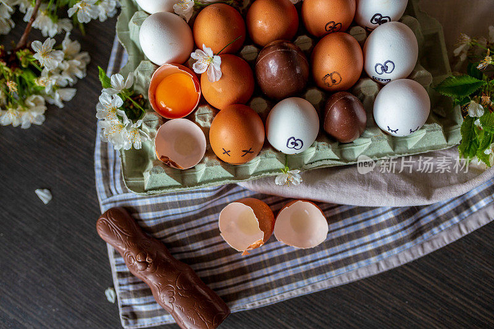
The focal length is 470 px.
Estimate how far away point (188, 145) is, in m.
0.380
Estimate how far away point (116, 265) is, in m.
0.457
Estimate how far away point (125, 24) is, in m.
0.403
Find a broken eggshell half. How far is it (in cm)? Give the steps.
Location: (246, 224)
Opposite edges: (221, 236), (272, 212)
Size in pixels = sqrt((272 - 221)^2 + (236 - 212)^2) = 56 px
Physical size: about 5.1 cm
Depth = focal length * physical size / size in pixels = 470 * 5.1 / 56 = 42.8 cm
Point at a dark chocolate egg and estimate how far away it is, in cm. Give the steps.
Location: (281, 70)
Opposite edges: (279, 40), (284, 97)
Size in pixels = sqrt((284 - 279)^2 + (97 - 40)^2) = 57 px
Physical size: about 4.4 cm
Depth = focal length * physical size / size in pixels = 470 * 4.4 / 57 = 36.3 cm
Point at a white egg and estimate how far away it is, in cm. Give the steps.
Location: (390, 52)
Opposite edges: (376, 81), (405, 24)
Size in pixels = sqrt((405 - 376)^2 + (81 - 24)^2) = 64 px
Physical size: about 4.9 cm
Depth = focal length * physical size / size in pixels = 470 * 4.9 / 64 = 36.0 cm
